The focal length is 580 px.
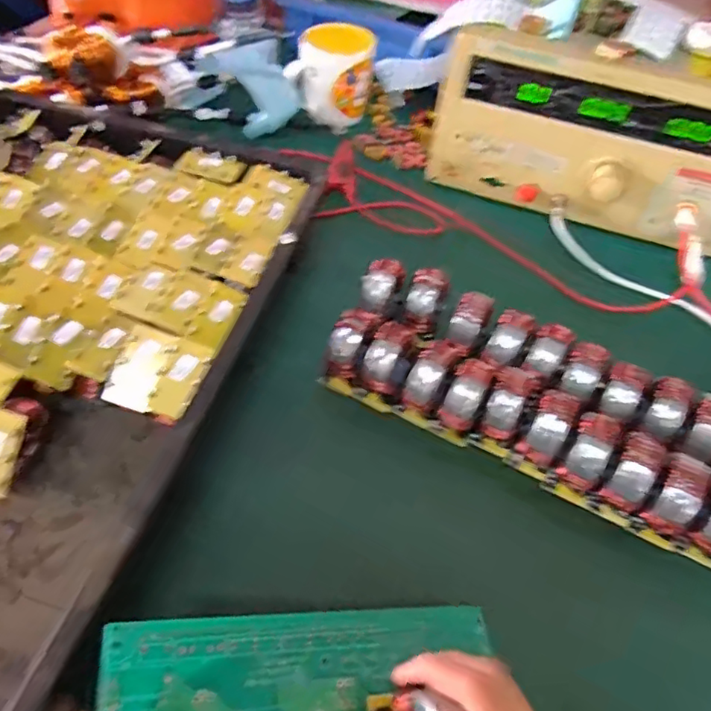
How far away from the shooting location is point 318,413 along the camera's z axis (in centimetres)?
52.3

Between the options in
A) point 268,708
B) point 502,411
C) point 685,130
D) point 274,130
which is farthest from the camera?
point 274,130

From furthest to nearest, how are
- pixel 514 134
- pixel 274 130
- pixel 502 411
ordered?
pixel 274 130 → pixel 514 134 → pixel 502 411

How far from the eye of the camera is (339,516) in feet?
1.721

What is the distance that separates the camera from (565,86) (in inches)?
20.97

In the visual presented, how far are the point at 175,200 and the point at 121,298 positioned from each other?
0.131 meters

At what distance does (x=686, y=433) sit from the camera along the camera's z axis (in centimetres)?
43.1

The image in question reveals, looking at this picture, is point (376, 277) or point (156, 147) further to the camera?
point (156, 147)

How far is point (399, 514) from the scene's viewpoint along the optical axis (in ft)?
1.735

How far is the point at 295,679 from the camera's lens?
306 millimetres

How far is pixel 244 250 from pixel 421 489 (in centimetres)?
26.6

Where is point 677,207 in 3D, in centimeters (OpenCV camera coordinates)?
(32.0, -14.7, 57.4)

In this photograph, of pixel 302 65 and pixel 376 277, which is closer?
pixel 376 277

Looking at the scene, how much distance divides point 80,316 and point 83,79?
368mm

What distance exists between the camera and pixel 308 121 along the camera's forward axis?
27.72 inches

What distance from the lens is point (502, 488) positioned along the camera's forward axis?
52.3 centimetres

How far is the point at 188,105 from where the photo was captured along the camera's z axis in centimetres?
68.0

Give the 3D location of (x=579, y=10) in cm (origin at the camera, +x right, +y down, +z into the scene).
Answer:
(21.0, -32.3, 54.1)

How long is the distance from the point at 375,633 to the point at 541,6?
0.589 m

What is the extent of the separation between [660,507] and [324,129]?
54.9cm

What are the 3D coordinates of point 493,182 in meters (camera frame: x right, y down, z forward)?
(0.153, -0.191, 0.639)

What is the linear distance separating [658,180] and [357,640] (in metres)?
0.504
